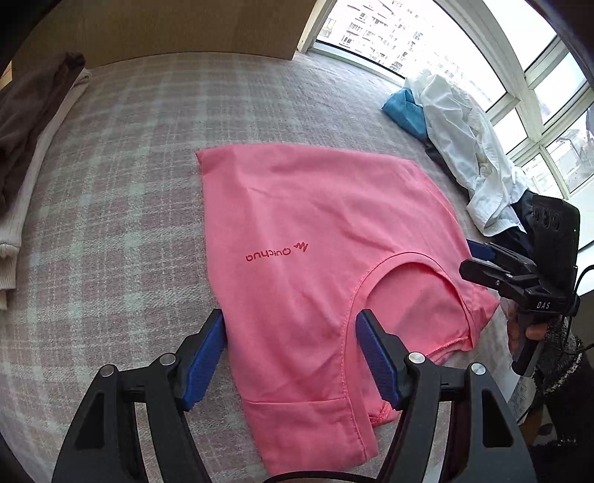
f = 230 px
**Question:** what is distance of the point at x=179, y=140 to the camera
Measure in millimeters. No need to be exact.
**Answer:** 178 mm

**Question:** what is distance of the point at x=349, y=266 to the camera
Measure in millimeters. No need to be exact.
**Answer:** 145 mm

**Question:** what is distance of the point at x=208, y=326 to the camera
Measure in millimeters. No need to be exact.
**Answer:** 101 mm

**Question:** what is distance of the point at x=202, y=214 to the camera
Measure in millimeters. No need to be exact.
**Answer:** 158 mm

**Question:** what is distance of the point at x=382, y=93 to the camera
Measure in millimeters. No need to be exact.
**Answer:** 396 mm

**Question:** what is distance of the point at x=256, y=424 to the camera
Measure in millimeters. No need to be exact.
**Answer:** 102 mm

